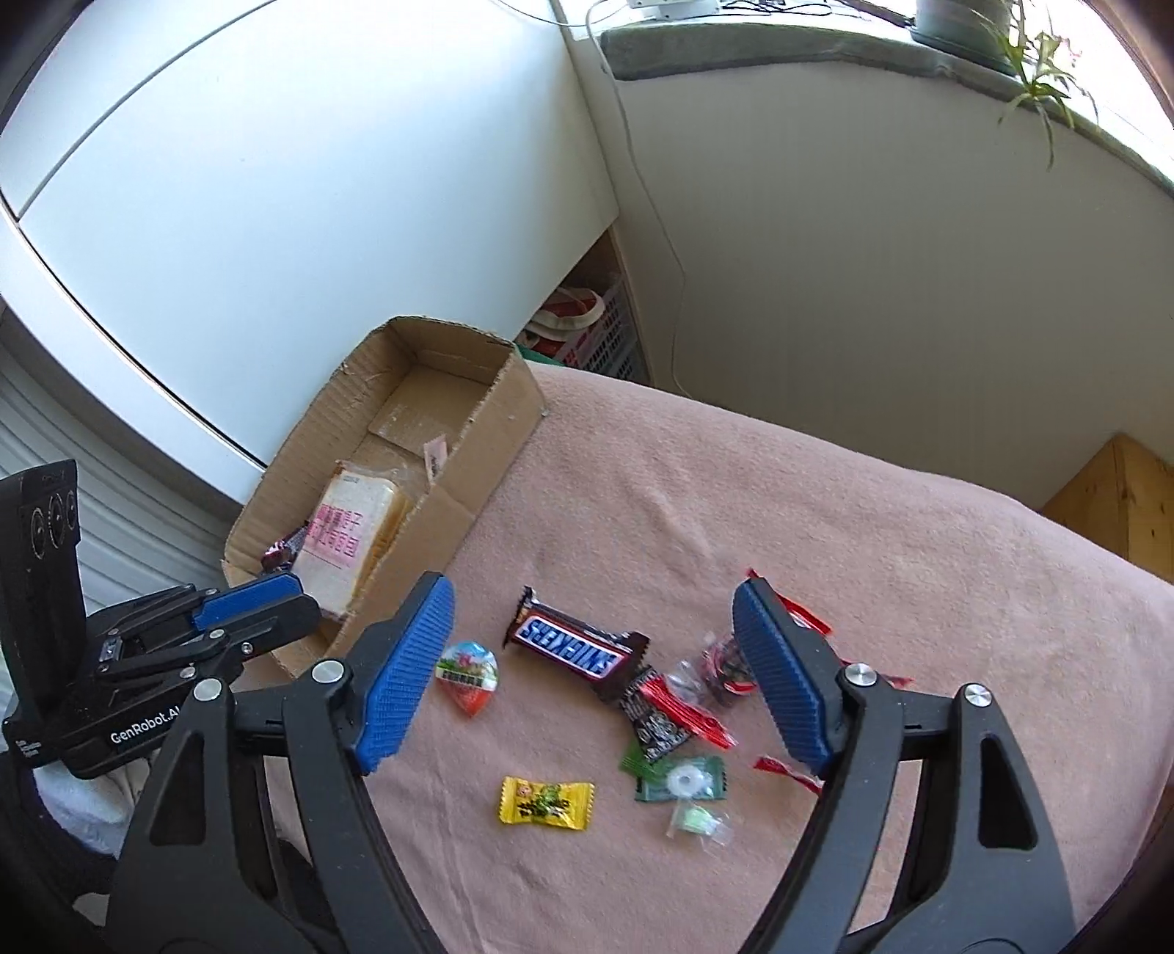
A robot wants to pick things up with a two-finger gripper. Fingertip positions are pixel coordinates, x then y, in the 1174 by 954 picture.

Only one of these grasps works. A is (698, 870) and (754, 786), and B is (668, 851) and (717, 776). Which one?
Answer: B

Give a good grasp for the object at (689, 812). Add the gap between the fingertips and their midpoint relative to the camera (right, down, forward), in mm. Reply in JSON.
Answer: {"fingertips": [[676, 842], [726, 796]], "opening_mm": 36, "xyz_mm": [57, 179, 171]}

